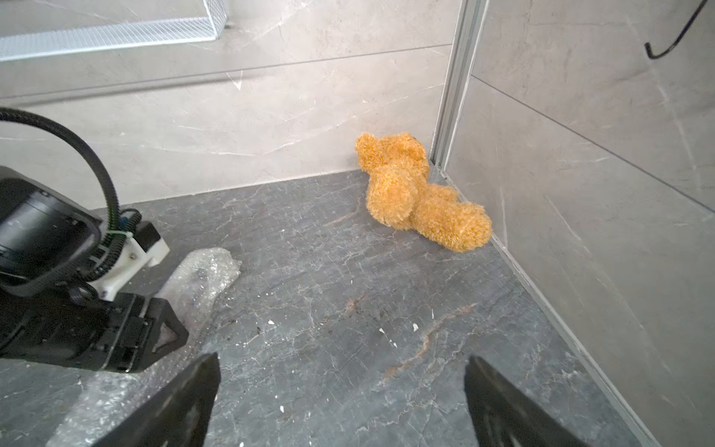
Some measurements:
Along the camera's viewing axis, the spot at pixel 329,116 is 54.8 cm out.
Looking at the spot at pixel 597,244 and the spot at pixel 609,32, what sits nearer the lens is the spot at pixel 609,32.
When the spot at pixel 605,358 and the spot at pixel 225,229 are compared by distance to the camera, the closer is the spot at pixel 605,358.
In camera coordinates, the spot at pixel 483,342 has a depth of 33.4 cm.
